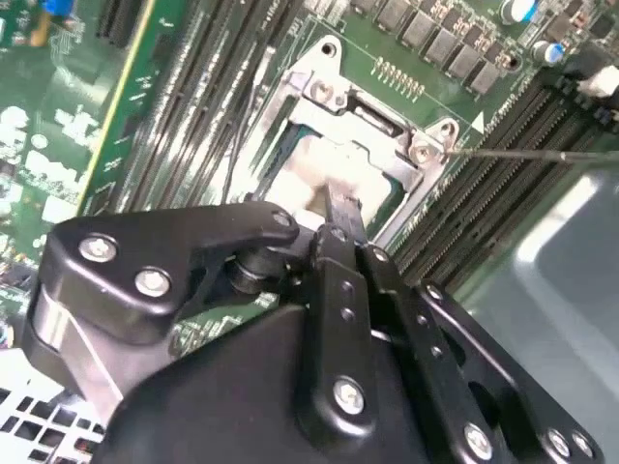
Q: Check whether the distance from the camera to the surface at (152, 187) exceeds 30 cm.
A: Nope.
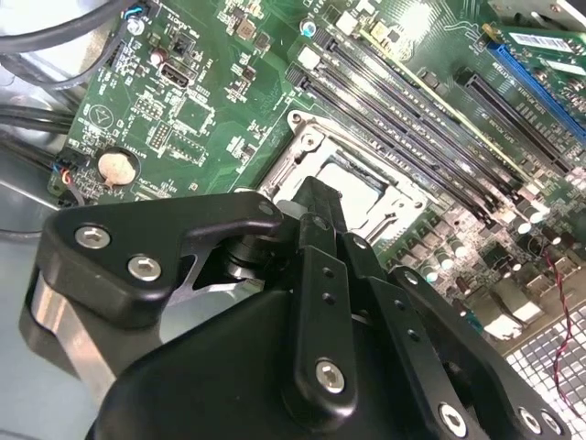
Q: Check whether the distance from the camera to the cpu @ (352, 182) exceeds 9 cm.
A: Yep.
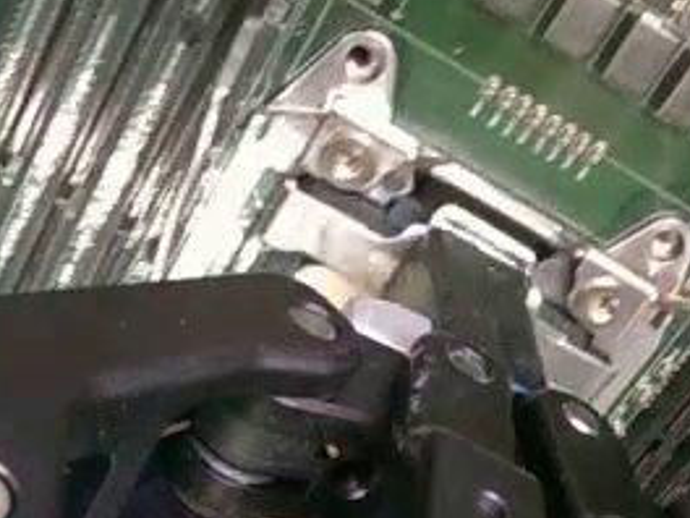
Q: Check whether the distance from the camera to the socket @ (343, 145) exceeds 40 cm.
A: Nope.
